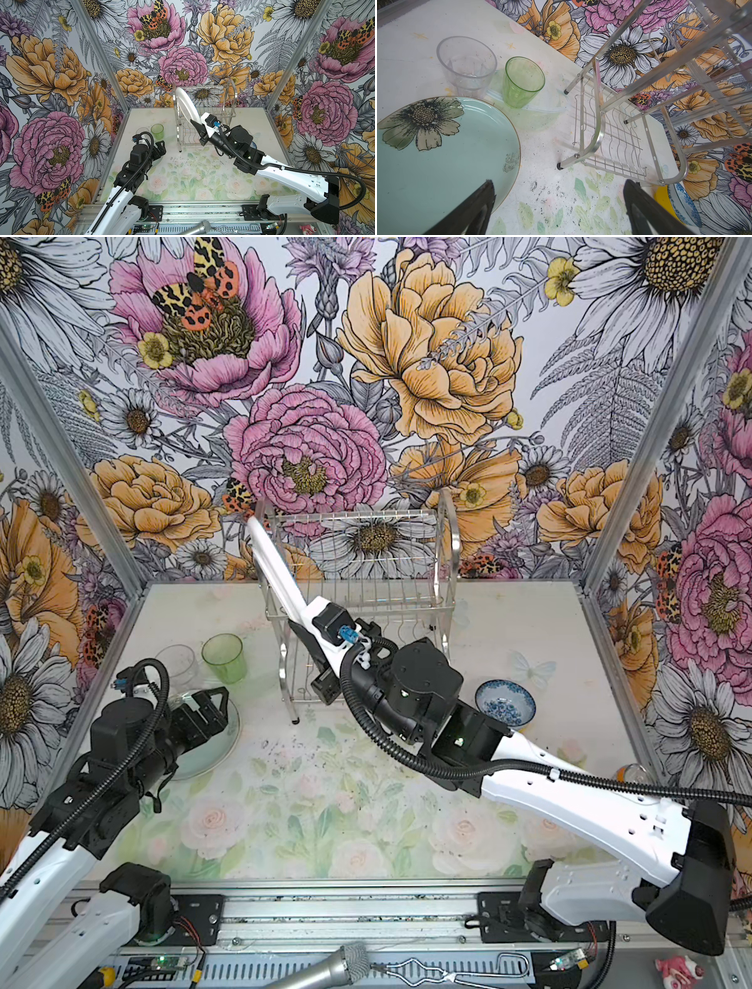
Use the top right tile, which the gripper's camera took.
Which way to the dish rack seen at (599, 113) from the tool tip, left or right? Right
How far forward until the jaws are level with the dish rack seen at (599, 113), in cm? 15.6cm
